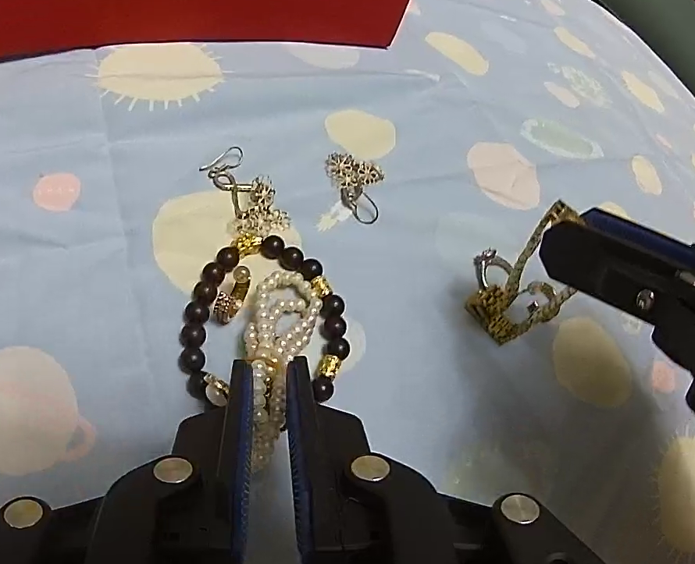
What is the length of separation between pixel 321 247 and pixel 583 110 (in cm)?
26.1

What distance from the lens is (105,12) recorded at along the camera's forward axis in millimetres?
187

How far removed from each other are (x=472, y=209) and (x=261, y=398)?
132 millimetres

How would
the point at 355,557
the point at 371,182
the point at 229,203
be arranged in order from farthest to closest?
the point at 371,182
the point at 229,203
the point at 355,557

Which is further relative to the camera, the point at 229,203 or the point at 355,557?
the point at 229,203

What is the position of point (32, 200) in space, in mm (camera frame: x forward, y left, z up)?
(152, 117, 30)

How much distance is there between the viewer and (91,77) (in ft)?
0.63

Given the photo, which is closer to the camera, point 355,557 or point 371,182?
point 355,557

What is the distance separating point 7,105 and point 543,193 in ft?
0.89

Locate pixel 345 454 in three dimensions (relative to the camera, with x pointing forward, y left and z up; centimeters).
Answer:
(8.7, 0.0, -3.2)

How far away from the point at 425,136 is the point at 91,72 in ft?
0.55

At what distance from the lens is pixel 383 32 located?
261 millimetres

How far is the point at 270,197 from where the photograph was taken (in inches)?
7.26

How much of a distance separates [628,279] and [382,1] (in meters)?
0.21

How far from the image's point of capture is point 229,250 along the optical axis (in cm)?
16.5

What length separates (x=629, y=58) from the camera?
0.45 meters

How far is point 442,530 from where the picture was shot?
2.57 inches

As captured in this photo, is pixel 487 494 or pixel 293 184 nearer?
pixel 487 494

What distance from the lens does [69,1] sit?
17.3cm

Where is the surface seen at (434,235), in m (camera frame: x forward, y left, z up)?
(0.201, -0.037, 0.019)

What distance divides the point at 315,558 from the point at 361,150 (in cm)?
18.0

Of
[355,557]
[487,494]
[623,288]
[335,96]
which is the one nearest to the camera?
[355,557]

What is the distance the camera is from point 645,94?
400 mm
